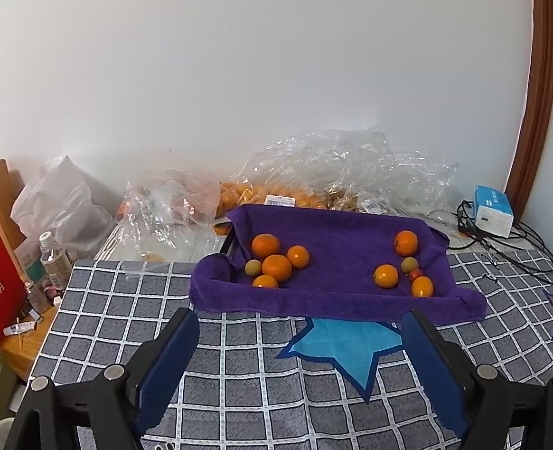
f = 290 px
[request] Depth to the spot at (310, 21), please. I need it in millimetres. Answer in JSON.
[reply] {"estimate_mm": 462}
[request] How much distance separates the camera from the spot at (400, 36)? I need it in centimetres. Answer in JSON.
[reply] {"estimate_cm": 46.6}
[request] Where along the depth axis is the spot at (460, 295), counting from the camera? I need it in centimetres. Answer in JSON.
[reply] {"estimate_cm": 31.4}
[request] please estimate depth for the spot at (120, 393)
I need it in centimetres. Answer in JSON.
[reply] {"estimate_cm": 6.3}
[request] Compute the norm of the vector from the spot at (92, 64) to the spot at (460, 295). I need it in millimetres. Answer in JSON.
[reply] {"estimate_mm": 810}
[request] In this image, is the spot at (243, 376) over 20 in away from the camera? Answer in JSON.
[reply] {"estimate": false}
